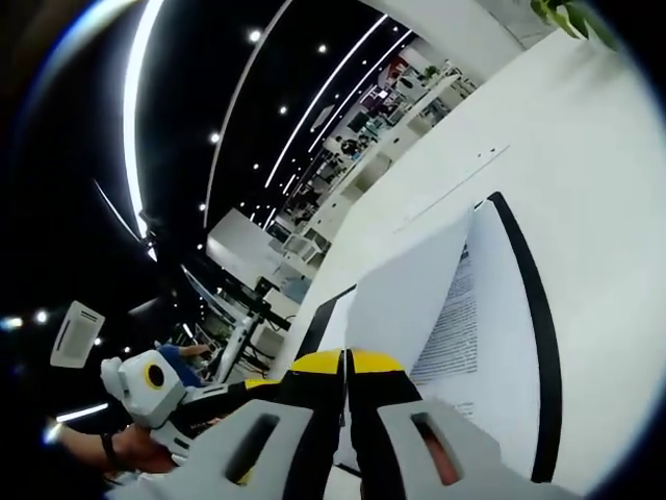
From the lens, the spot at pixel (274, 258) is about 4476 millimeters away.
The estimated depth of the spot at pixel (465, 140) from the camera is 407 millimeters.
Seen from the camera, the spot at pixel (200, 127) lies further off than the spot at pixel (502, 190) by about 2059 millimeters.
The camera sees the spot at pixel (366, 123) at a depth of 4816 millimeters.
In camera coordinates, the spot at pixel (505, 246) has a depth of 170 millimeters.
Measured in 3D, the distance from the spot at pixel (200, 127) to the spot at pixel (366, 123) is 3965 millimeters.
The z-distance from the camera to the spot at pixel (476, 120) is 415 millimeters.
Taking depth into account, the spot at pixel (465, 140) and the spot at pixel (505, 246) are 377 millimeters apart.
